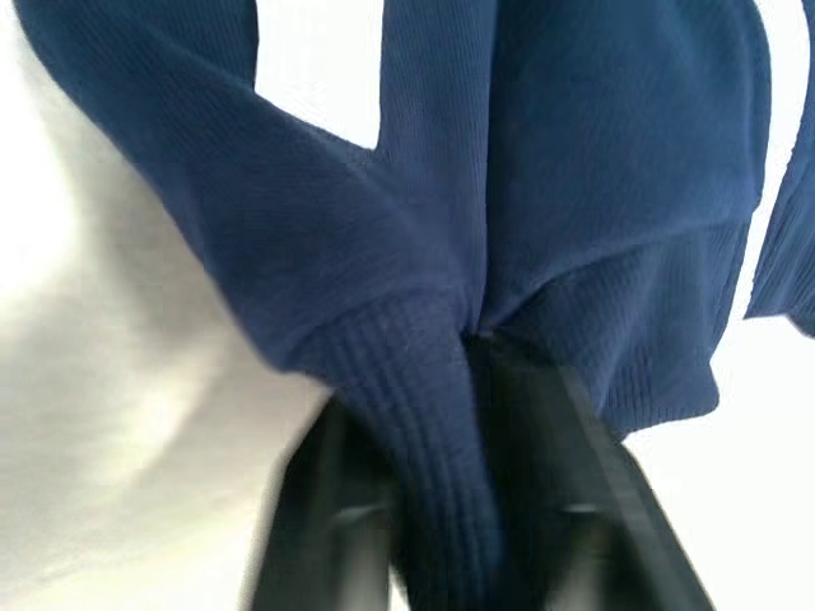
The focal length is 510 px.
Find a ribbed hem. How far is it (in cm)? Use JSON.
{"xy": [391, 357], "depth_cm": 5.8}
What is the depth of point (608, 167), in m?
0.092
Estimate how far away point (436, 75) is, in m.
0.089
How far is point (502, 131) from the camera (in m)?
0.095
